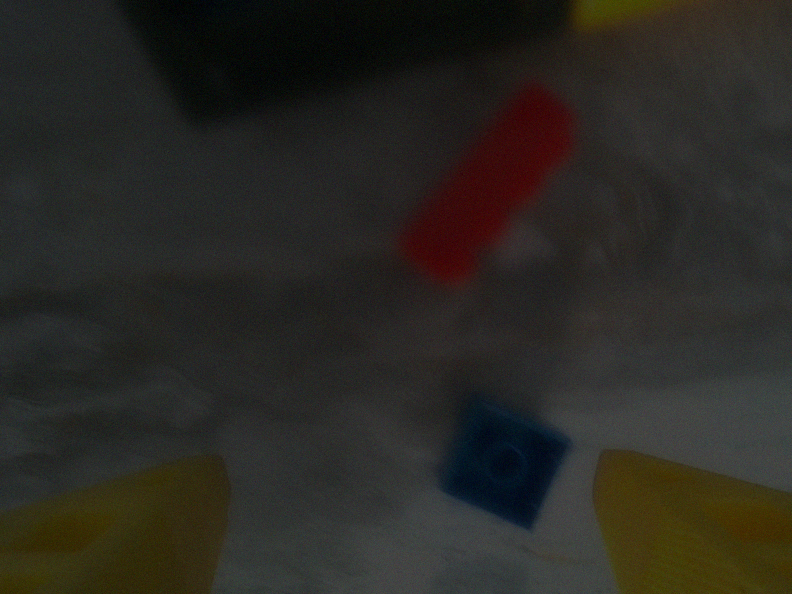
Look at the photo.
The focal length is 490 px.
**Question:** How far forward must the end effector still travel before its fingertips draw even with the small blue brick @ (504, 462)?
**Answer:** ~0.049 m

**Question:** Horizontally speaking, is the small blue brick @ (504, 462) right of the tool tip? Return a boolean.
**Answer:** true

